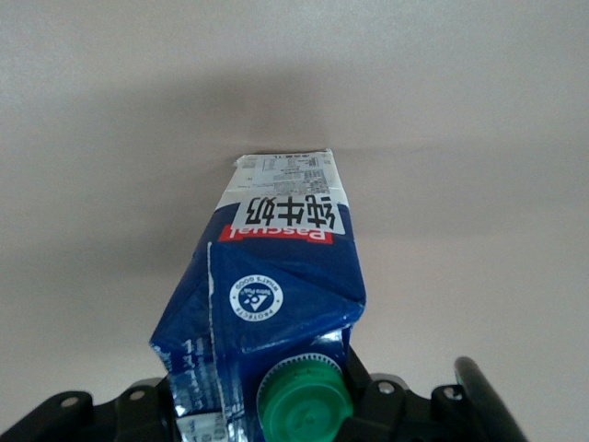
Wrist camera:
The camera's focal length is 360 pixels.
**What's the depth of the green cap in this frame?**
The estimated depth of the green cap from the camera is 110 mm.

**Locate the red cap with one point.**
This image doesn't seem to have a red cap in it.

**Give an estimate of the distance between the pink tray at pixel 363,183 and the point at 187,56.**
I don't see the pink tray anywhere in the frame.

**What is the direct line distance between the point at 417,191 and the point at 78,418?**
Between the point at 417,191 and the point at 78,418, the distance is 273 mm.

